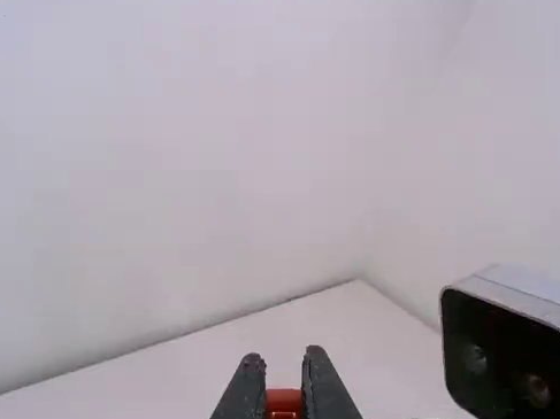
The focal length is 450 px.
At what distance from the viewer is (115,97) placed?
1.483 ft

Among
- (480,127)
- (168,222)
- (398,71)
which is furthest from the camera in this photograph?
(480,127)

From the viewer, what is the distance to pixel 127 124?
0.475 meters

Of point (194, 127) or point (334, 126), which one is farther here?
point (334, 126)

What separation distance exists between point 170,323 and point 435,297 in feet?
1.855

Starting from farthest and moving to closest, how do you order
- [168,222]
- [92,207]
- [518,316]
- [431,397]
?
[431,397], [168,222], [92,207], [518,316]

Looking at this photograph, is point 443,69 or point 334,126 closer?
point 334,126

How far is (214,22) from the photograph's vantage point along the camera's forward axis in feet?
1.626

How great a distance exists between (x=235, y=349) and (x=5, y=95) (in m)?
0.460

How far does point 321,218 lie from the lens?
831 mm

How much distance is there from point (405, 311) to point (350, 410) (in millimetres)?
965

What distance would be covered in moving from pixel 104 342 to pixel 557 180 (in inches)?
30.72

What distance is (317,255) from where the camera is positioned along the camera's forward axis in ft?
2.881

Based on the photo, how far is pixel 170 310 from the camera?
25.54 inches

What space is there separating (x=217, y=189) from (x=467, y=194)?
0.534 metres

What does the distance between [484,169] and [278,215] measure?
0.427 m

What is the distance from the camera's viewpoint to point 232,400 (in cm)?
7.1

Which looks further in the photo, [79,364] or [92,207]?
[79,364]

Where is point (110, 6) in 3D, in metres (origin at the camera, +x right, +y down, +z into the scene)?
(-0.155, -0.187, 0.411)

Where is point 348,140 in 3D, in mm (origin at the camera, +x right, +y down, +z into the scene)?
(121, -121, 786)

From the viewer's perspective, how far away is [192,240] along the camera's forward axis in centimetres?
62.0

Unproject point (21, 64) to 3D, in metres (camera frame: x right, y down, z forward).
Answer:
(-0.220, -0.123, 0.381)

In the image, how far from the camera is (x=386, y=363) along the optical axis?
776 mm
